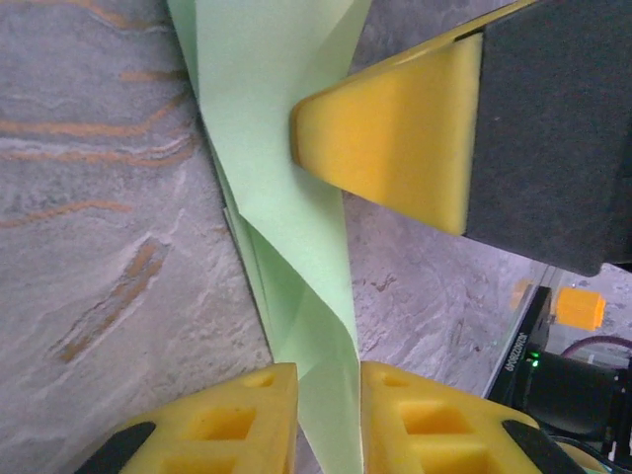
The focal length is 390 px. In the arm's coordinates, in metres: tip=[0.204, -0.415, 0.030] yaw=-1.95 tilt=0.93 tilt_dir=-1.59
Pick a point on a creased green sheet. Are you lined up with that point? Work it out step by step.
Creased green sheet: at (258, 54)
Where the gripper would land if lowered straight down: (290, 368)
Error right in the image ≈ -0.011 m
Error up in the image ≈ 0.073 m
Image right, in the arm's axes = (cos(yaw), sin(yaw)) = (cos(-1.95), sin(-1.95)) = (-0.370, -0.929)
Image up, in the arm's axes = (-sin(yaw), cos(yaw)) = (0.929, -0.370)
Move = error right × image right + error up × image up = -0.011 × (-0.370, -0.929) + 0.073 × (0.929, -0.370) = (0.072, -0.017) m
Goal = tip + move = (0.204, -0.415) + (0.072, -0.017) = (0.276, -0.432) m
Length of the move = √(0.072² + (-0.017)²) = 0.074 m
Lined up (within 0.02 m)? 0.074 ≥ 0.02, so no
